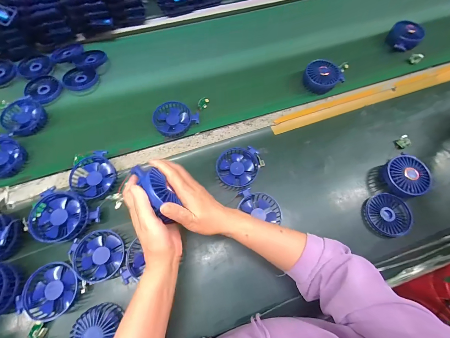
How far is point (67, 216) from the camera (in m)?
0.410
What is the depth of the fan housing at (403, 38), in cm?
64.5
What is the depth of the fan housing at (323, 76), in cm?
58.9
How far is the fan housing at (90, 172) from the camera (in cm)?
47.7
